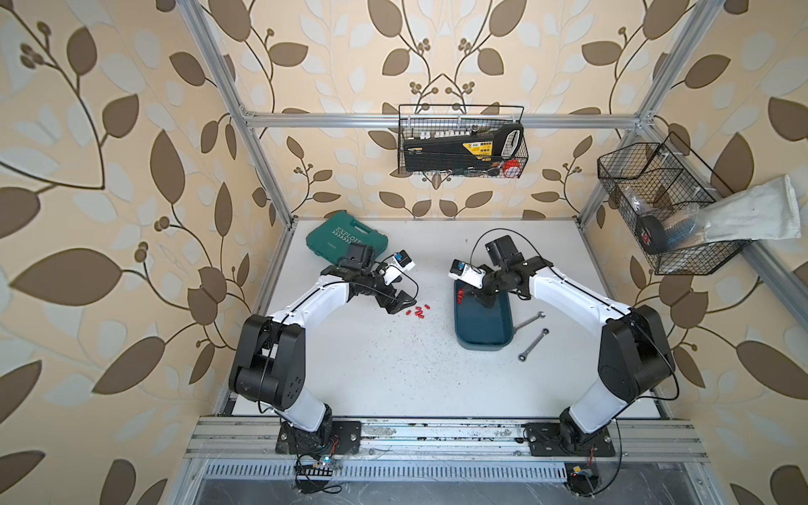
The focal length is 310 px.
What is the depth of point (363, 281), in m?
0.714
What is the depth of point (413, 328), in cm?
94.4
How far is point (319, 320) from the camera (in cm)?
55.5
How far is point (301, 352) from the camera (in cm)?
47.3
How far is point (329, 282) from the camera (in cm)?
61.1
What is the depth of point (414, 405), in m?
0.811
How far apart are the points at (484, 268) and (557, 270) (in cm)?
22.7
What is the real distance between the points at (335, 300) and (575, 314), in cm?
44.0
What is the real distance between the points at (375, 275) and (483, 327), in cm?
39.0
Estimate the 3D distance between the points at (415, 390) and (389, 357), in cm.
11.5
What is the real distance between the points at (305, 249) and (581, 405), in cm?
94.3
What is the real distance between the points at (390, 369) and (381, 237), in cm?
45.6
